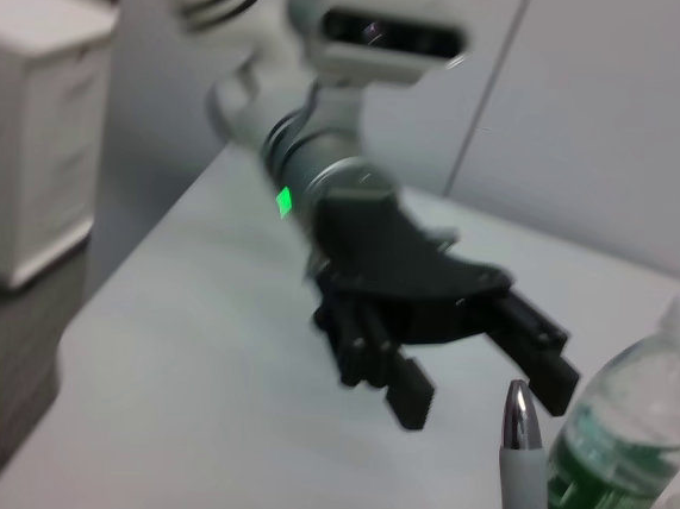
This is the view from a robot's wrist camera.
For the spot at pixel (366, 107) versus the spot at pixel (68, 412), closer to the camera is the spot at pixel (68, 412).
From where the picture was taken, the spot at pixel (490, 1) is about 72.8 centimeters away.
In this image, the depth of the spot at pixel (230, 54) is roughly 78.5 centimeters.
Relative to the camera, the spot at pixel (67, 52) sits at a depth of 148.8 centimeters.
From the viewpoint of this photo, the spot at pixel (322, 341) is 54.4 centimeters away.
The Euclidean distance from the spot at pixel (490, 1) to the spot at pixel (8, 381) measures 123.5 centimeters.
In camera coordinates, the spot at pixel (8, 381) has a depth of 149.1 centimeters.
